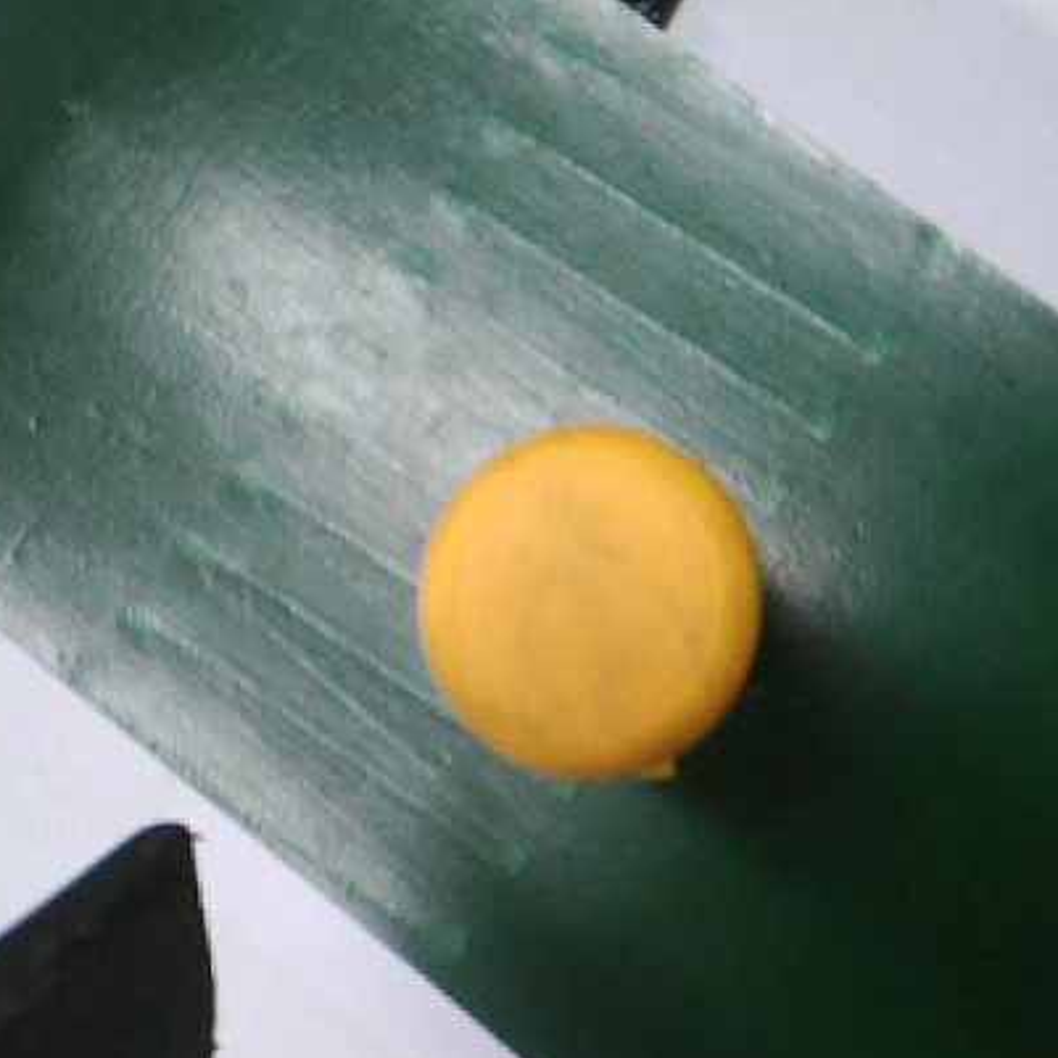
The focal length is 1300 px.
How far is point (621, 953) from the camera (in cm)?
21.1
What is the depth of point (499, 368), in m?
0.22
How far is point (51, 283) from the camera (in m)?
0.23
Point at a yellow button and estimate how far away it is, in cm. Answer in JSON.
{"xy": [592, 597], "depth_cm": 13.7}
